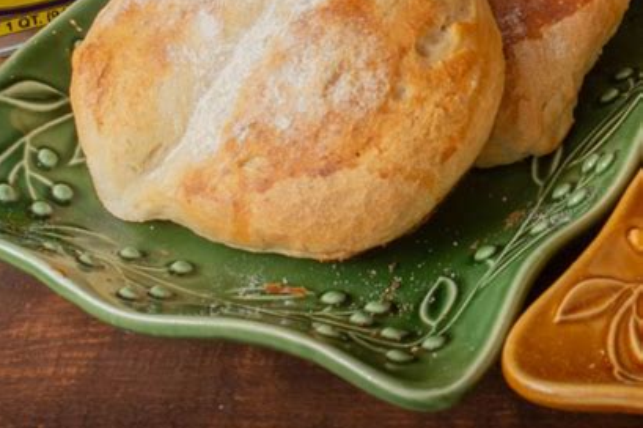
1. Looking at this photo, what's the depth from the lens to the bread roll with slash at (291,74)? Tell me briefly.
780 millimetres, roughly.
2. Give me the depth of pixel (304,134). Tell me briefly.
Close to 773 millimetres.
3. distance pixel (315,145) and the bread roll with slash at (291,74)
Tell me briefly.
Estimated: 24 millimetres.
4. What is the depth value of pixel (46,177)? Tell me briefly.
845 millimetres from the camera.
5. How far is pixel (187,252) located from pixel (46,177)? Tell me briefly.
About 63 millimetres.
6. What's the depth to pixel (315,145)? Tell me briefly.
Somewhere near 772 millimetres.
